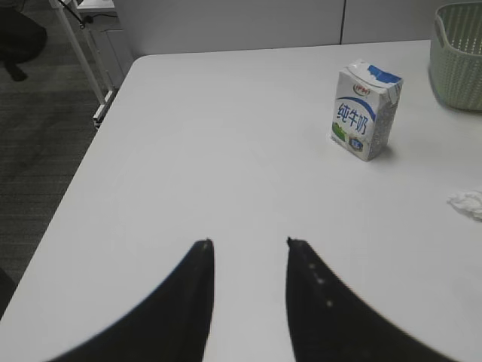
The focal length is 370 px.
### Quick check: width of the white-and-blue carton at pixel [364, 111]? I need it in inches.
About 2.8 inches.

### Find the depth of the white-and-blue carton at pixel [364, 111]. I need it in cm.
I'd say 42.5 centimetres.

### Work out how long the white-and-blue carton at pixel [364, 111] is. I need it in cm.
10.7 centimetres end to end.

